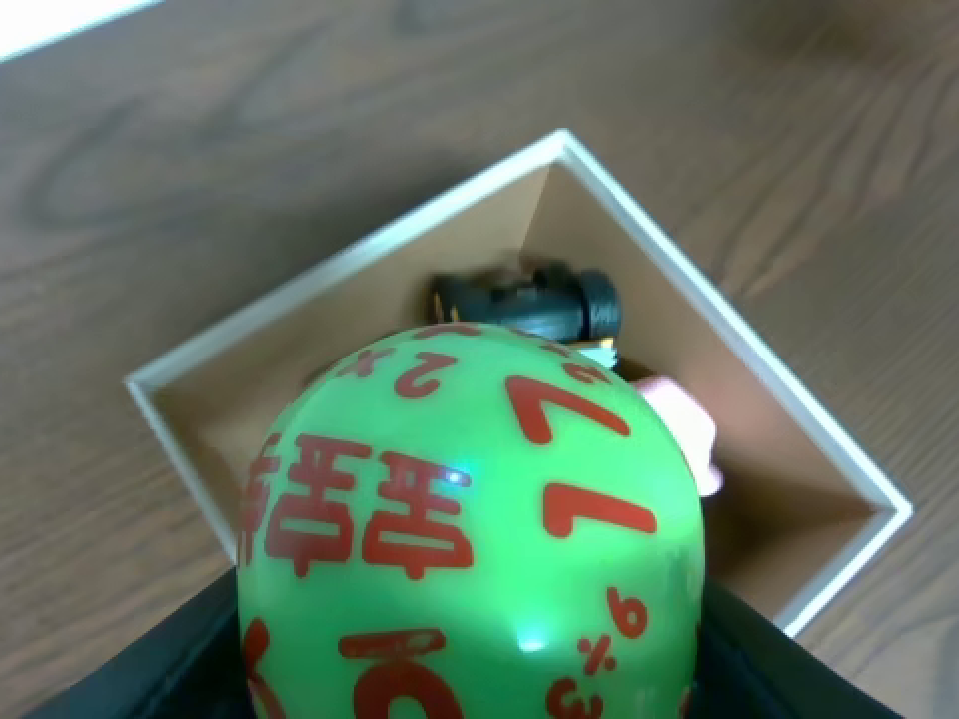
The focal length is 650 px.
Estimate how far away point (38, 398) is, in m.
0.301
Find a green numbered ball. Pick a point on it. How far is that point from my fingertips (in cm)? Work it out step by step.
Where the fingertips would meet: at (452, 590), depth ≈ 9.5 cm
Green numbered ball: at (468, 550), depth ≈ 6.3 cm
Ahead = object depth − fingertip depth = 6.3 − 9.5 = -3.2 cm
Right of the fingertips ≈ 0.2 cm
Down from the fingertips ≈ -1.5 cm
Total distance = √(ahead² + right² + down²) = √((-3.2)² + 0.2² + (-1.5)²) = 3.5 cm
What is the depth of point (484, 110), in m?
0.383
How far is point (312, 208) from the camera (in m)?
0.350
